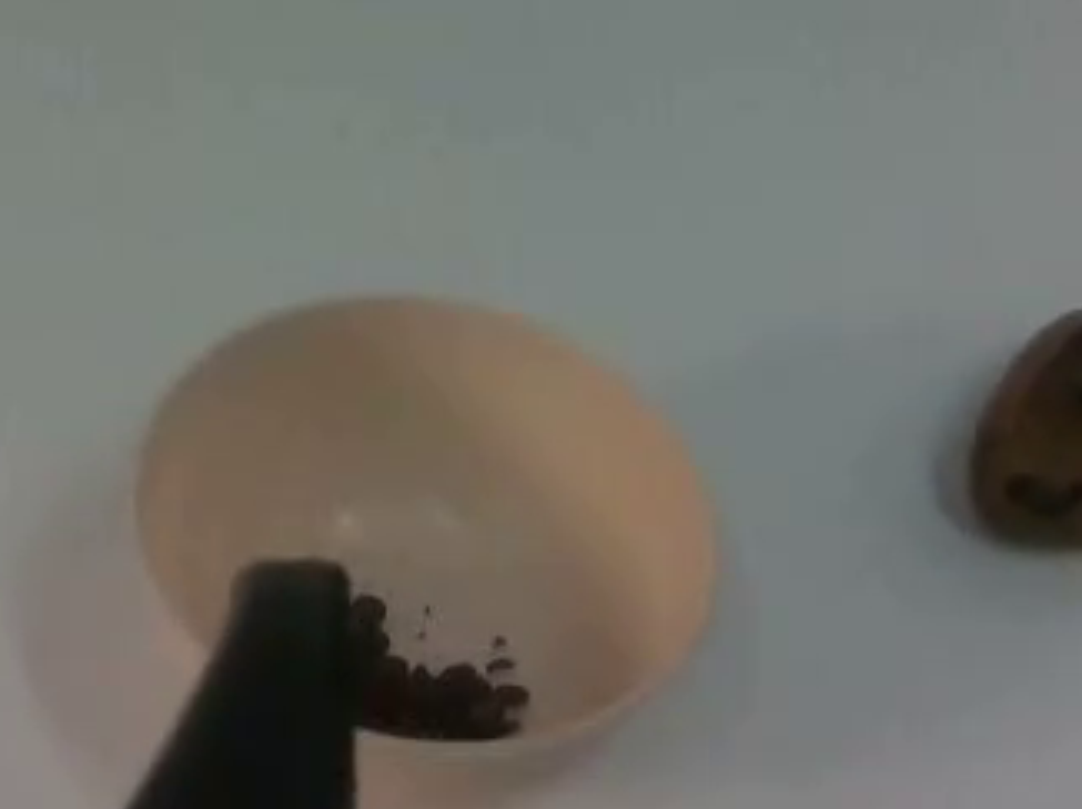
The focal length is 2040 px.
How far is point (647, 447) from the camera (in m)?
0.534
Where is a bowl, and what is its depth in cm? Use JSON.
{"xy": [437, 447], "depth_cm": 57.7}
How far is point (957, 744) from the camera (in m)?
0.547
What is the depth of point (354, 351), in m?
0.564
